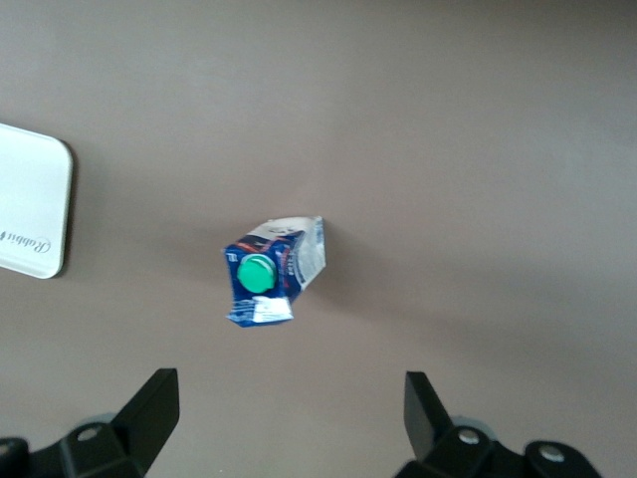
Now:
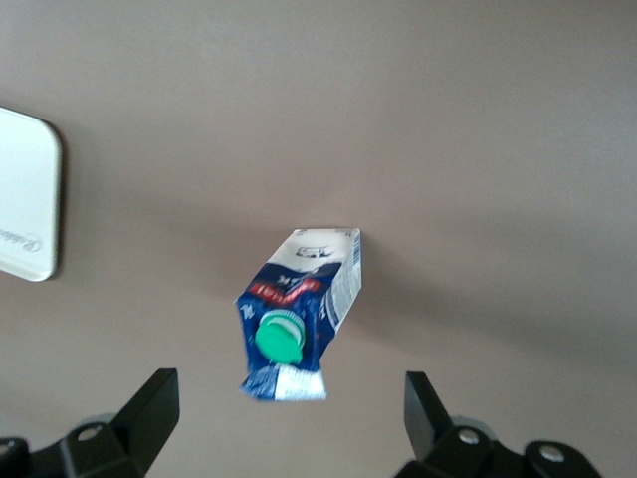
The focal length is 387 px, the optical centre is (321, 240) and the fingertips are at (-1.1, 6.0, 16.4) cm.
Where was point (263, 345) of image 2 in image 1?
[244, 279]
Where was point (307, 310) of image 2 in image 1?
[276, 253]
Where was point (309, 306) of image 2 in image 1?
[278, 249]
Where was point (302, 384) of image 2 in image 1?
[275, 310]
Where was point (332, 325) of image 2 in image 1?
[299, 282]
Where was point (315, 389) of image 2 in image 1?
[285, 313]
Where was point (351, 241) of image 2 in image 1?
[314, 222]
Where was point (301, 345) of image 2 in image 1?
[273, 278]
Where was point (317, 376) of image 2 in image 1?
[285, 303]
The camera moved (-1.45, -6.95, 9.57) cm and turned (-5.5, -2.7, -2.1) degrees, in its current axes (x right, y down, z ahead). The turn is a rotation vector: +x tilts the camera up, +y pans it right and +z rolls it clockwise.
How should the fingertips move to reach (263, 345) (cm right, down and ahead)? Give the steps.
Match in image 1: (244, 279)
Lens distortion: small
Without the rotation = (244, 279) rotated by (5.5, 2.7, 2.1) degrees = (262, 239)
Parallax in y = 239 - 345 = -106 px
Pixels from centre = 239 - 240 = -1 px
Depth = (focal length * move down - pixels from centre * move ahead) / parallax = (387 * (-6.95) - (-1) * 9.57) / (-106) = (-2689.65 - (-9.57)) / (-106) = -2680.08 / (-106) = 25.3 cm
Right of the camera = (x - centre x) * depth / focal length = (263 - 321) * 25.3 / 387 = -3.8 cm
Down from the camera = (y - centre y) * depth / focal length = (345 - 240) * 25.3 / 387 = 6.9 cm
Offset = (right, down, depth) - fingertips = (-3.8, 6.9, 25.3) - (-1.1, 6.0, 16.4) = (-2.7, 0.9, 8.9) cm
If I closed now, would that point be between the fingertips? no
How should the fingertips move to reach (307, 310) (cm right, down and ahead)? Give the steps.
Match in image 1: (276, 253)
Lens distortion: small
Without the rotation = (276, 253) rotated by (5.5, 2.7, 2.1) degrees = (295, 215)
Parallax in y = 215 - 310 = -95 px
Pixels from centre = 215 - 240 = -25 px
Depth = (focal length * move down - pixels from centre * move ahead) / parallax = (387 * (-6.95) - (-25) * 9.57) / (-95) = (-2689.65 - (-239.25)) / (-95) = -2450.4 / (-95) = 25.8 cm
Right of the camera = (x - centre x) * depth / focal length = (307 - 321) * 25.8 / 387 = -0.9 cm
Down from the camera = (y - centre y) * depth / focal length = (310 - 240) * 25.8 / 387 = 4.7 cm
Offset = (right, down, depth) - fingertips = (-0.9, 4.7, 25.8) - (-1.1, 6.0, 16.4) = (0.2, -1.3, 9.4) cm
If I closed now, would that point be between the fingertips? no
